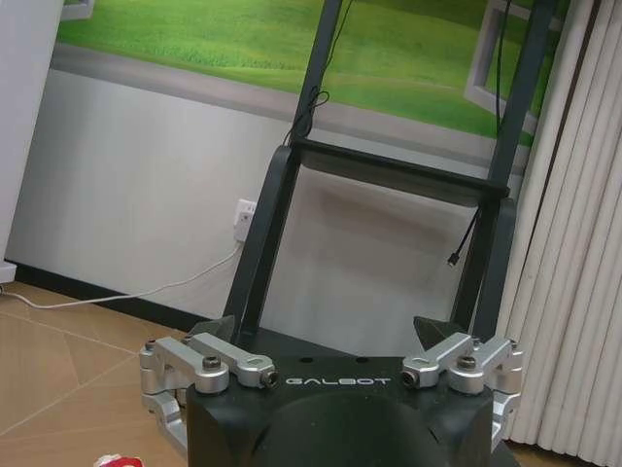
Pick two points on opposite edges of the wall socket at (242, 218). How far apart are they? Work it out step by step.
Real size ≈ 12.3 cm
Edges: (236, 240), (248, 201)
Apparent size = sqrt((248 - 236)^2 + (240 - 201)^2) = 41 px
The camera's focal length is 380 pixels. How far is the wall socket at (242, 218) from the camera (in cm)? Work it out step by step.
Distance = focal length * real size / apparent size = 380 * 12.3 / 41 = 114.0 cm
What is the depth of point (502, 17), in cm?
106.6
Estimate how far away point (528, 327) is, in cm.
92.0
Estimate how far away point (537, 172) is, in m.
0.942
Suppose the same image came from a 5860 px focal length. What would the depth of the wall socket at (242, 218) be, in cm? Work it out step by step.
Distance = focal length * real size / apparent size = 5860 * 12.3 / 41 = 1758.0 cm
